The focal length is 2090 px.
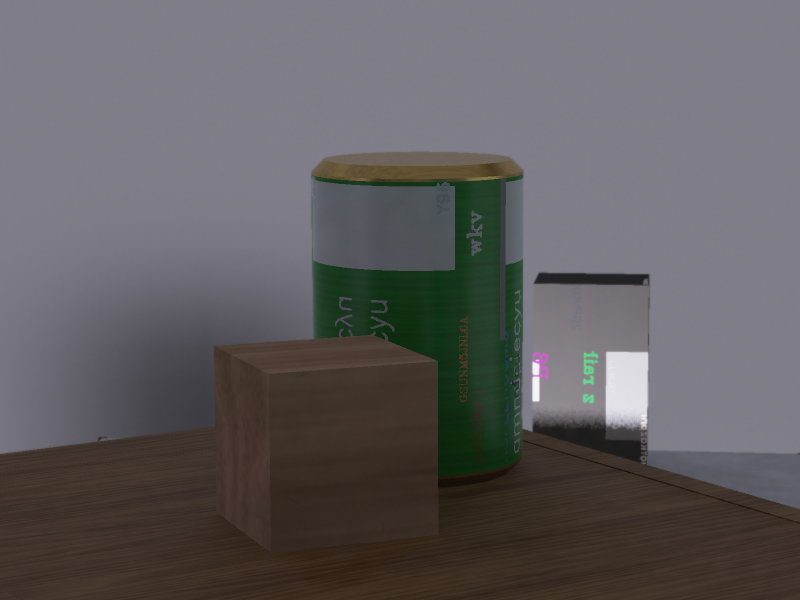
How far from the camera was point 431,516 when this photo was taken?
648 millimetres

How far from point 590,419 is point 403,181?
107.2 centimetres

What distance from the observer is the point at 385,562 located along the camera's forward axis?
619 millimetres

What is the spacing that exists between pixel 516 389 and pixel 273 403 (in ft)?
0.424

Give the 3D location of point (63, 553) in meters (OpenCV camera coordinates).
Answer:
(-0.102, 0.077, 0.630)

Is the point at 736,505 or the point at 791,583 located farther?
the point at 736,505

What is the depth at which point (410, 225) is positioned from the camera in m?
0.695

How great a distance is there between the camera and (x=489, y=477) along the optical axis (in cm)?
72.0

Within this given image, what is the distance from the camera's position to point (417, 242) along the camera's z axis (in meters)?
0.696

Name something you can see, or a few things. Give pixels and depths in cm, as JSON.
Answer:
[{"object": "can", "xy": [432, 285], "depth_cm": 69.8}]

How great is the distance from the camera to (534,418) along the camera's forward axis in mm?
1750

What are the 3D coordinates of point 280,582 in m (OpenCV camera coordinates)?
(-0.034, 0.081, 0.598)

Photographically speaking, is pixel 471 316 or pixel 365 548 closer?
pixel 365 548

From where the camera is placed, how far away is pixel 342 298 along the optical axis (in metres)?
0.709

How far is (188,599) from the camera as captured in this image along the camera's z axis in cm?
58.2

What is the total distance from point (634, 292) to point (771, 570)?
112.2 cm

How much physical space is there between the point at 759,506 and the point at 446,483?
0.347 feet

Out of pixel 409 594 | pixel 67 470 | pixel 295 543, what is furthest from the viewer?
pixel 67 470
